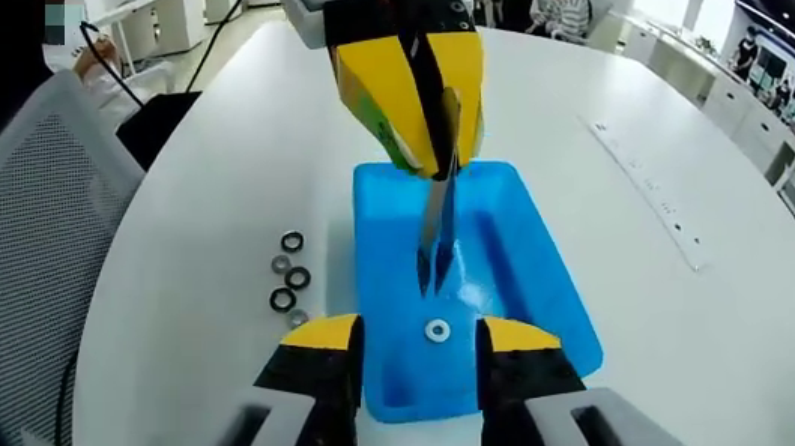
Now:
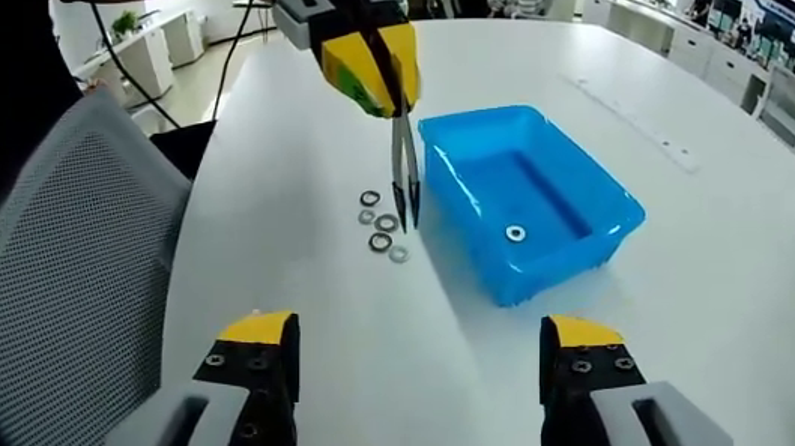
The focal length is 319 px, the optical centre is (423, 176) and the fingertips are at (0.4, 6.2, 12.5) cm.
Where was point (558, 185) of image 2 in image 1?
[519, 273]
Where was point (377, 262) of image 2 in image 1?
[273, 322]
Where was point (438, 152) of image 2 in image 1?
[360, 204]
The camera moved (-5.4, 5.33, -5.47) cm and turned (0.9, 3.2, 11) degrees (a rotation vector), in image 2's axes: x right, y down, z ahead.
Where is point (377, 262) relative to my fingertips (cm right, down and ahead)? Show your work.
In image 1: (273, 322)
Lens distortion: too large to triangulate
Estimated depth ≈ 22.4 cm
Right of the camera ≈ -3.3 cm
Down from the camera ≈ 6.2 cm
Offset = (right, down, depth) - fingertips = (-3.3, 6.2, 22.4) - (0.4, 6.2, 12.5) = (-3.7, 0.0, 9.9) cm
Between the fingers? no
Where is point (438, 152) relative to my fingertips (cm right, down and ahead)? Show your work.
In image 1: (360, 204)
Lens distortion: small
Without the rotation = (360, 204) rotated by (-0.9, -3.2, -11) degrees = (348, 223)
Shift in x = 348 - 438 = -90 px
Pixels from centre = 348 - 423 = -75 px
Depth = (focal length · move right - pixels from centre · move ahead) / shift = (319 · (-5.4) - (-75) · (-5.47)) / (-90) = (-1722.6 - 410.25) / (-90) = -2132.85 / (-90) = 23.7 cm
Right of the camera = (x - centre x) · depth / focal length = (438 - 423) · 23.7 / 319 = 1.1 cm
Down from the camera = (y - centre y) · depth / focal length = (152 - 176) · 23.7 / 319 = -1.8 cm
Offset = (right, down, depth) - fingertips = (1.1, -1.8, 23.7) - (0.4, 6.2, 12.5) = (0.7, -8.0, 11.2) cm
Between the fingers? no
